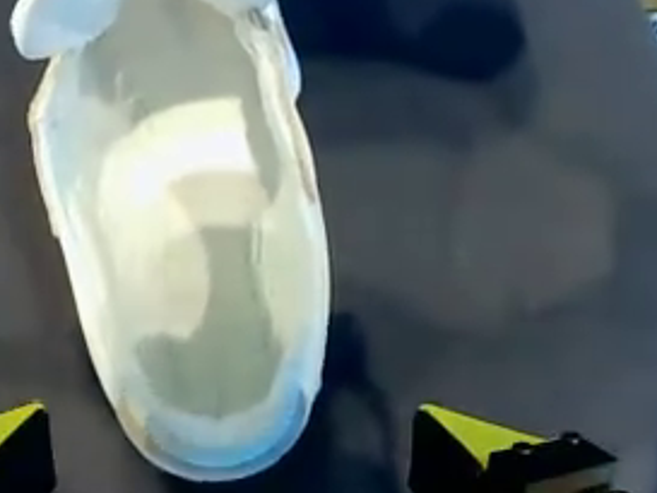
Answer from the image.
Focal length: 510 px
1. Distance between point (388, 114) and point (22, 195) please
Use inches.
~7.8 in
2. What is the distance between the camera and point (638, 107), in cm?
~31.2 cm
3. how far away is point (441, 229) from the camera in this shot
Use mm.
~268 mm
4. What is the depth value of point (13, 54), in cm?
~22.7 cm
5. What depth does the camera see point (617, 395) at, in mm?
~286 mm
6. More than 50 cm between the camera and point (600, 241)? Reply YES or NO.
NO
